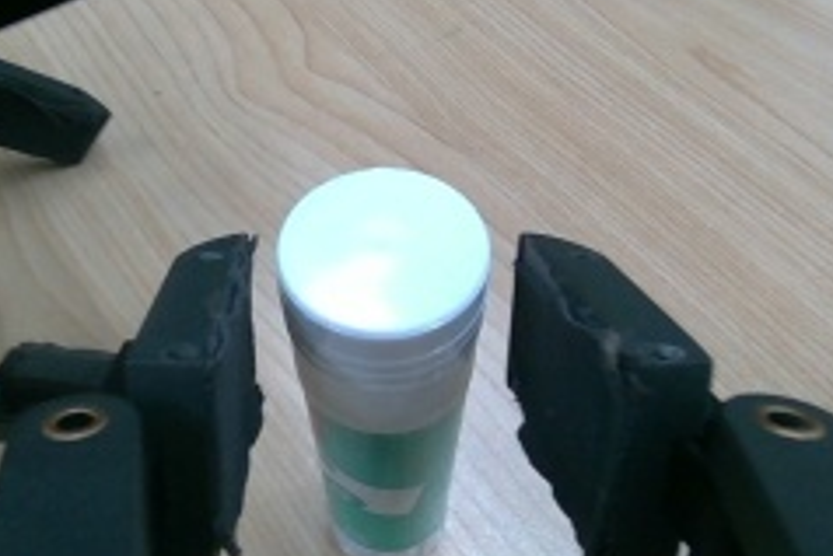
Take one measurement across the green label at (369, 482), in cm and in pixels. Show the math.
Actual size ≈ 2.0 cm
Edge pixels: (325, 485), (448, 479)
Apparent size = √((448 − 325)² + (485 − 479)²) = 123 px
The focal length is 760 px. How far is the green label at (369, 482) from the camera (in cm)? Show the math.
Depth = focal length × actual size ÷ apparent size = 760 × 2.0 ÷ 123 = 12.4 cm
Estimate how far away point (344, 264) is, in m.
0.089
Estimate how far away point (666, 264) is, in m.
0.201
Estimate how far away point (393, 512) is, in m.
0.129
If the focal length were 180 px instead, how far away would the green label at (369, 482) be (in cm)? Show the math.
Depth = focal length × actual size ÷ apparent size = 180 × 2.0 ÷ 123 = 2.9 cm
